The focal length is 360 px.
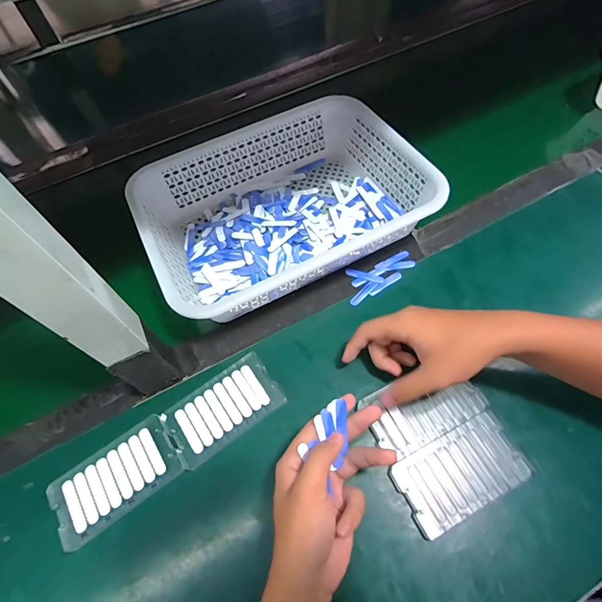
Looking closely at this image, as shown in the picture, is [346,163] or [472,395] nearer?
[472,395]

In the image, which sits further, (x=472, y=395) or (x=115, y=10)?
(x=115, y=10)

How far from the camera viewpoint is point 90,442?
0.39 meters

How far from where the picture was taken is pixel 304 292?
46.6 centimetres

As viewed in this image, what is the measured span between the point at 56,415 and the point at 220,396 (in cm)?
18.9

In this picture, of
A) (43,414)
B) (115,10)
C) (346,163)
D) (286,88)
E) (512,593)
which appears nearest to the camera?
(512,593)

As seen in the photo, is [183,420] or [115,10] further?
[115,10]

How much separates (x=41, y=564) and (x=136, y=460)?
115 millimetres

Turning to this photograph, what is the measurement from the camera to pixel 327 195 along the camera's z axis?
55.2cm

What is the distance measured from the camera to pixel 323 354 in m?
0.42

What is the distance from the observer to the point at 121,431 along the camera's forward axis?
0.39 meters

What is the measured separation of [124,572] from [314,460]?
214 millimetres

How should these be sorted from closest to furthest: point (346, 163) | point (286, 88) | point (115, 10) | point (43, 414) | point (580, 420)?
1. point (580, 420)
2. point (43, 414)
3. point (346, 163)
4. point (286, 88)
5. point (115, 10)

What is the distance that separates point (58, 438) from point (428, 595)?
1.296ft

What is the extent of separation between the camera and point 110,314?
27.9 cm

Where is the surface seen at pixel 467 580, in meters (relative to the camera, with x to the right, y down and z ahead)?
(0.144, 0.242, 0.311)

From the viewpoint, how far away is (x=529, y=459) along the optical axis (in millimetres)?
352

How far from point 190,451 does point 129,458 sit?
0.06m

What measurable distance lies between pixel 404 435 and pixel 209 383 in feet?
0.71

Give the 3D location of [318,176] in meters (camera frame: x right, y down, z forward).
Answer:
(0.028, -0.199, 0.575)

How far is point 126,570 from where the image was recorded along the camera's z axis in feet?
1.09

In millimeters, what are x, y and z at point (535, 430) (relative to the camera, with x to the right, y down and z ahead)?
(239, 132, 366)

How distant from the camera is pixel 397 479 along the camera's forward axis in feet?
1.13
